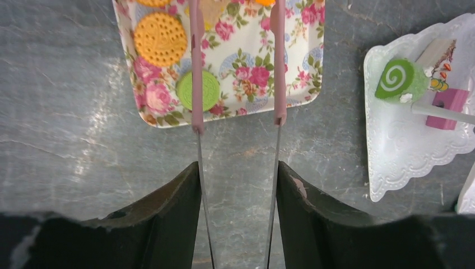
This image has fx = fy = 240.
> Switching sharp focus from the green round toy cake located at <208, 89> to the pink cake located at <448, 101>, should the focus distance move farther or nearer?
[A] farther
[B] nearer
[A]
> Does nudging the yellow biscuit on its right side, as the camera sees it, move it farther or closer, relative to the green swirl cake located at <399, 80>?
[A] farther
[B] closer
[A]
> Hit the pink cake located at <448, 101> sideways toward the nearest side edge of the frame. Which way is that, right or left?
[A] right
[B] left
[A]
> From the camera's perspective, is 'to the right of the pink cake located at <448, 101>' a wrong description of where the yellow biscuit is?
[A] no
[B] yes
[B]
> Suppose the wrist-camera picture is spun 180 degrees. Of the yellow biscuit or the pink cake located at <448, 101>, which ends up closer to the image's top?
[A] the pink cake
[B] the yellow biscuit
[A]
